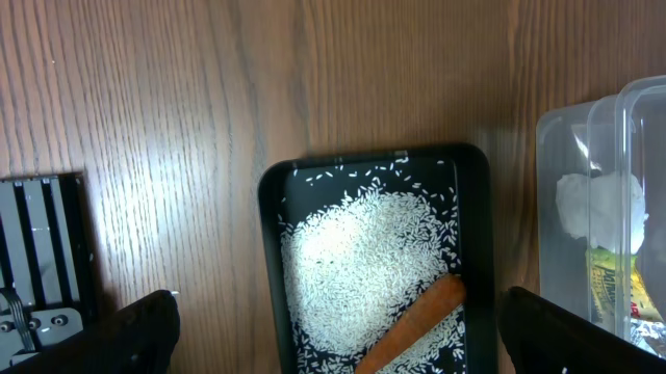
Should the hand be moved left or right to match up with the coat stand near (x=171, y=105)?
I don't see the coat stand anywhere in the frame.
Check whether the camera can see a carrot.
Yes.
